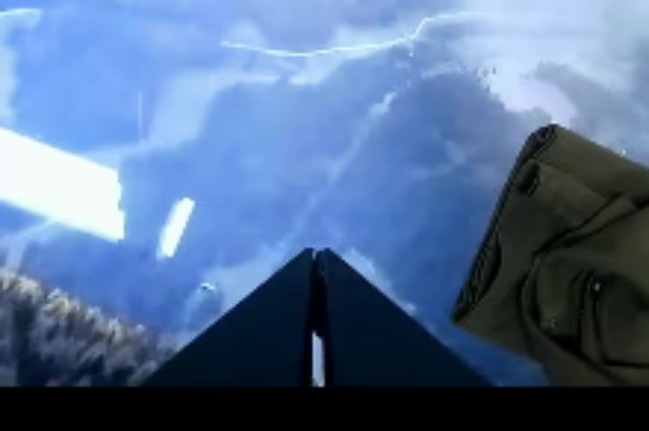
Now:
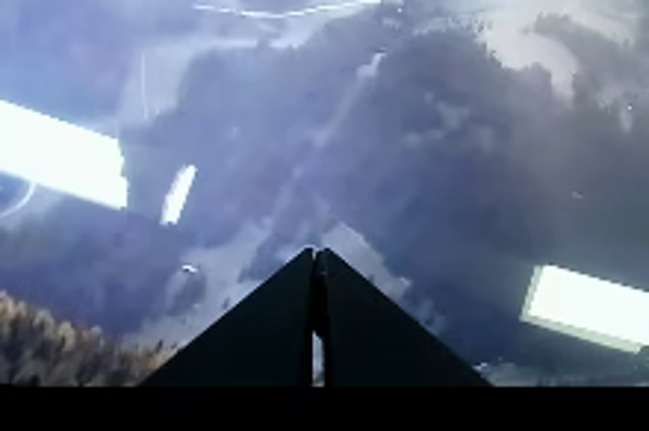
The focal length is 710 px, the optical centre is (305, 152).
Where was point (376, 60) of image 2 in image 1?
[387, 99]
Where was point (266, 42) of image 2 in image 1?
[286, 79]
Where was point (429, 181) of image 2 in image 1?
[434, 215]
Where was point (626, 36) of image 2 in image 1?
[622, 86]
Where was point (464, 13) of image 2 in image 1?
[470, 58]
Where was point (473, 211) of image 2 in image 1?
[475, 244]
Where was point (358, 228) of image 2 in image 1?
[367, 255]
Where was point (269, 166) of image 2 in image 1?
[285, 195]
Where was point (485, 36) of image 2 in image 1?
[490, 80]
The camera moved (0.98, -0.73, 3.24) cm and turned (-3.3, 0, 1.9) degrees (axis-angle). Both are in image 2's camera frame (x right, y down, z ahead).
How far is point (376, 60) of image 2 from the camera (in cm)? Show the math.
Same point in image 1: (387, 99)
Lens distortion: small
Without the rotation = (387, 99) rotated by (3.3, 0, -1.9) degrees = (385, 55)
Parallax in x = 385 − 376 = 9 px, too small to triangulate
Depth ≈ 50.1 cm
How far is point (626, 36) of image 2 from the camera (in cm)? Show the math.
Same point in image 1: (622, 86)
Lens distortion: small
Without the rotation = (622, 86) rotated by (3.3, 0, -1.9) degrees = (621, 34)
Parallax in x = 621 − 626 = -5 px, too small to triangulate
Depth ≈ 53.7 cm
